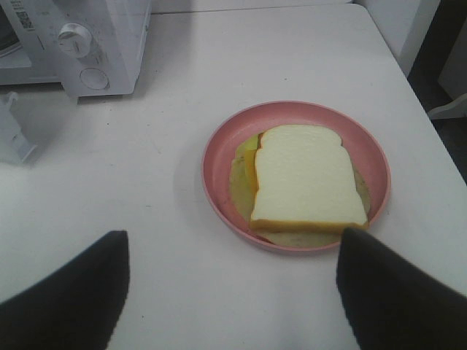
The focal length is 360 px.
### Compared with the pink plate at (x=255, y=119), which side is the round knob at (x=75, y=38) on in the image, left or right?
Left.

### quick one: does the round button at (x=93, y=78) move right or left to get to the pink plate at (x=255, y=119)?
Right.

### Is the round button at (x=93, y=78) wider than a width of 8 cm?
No.

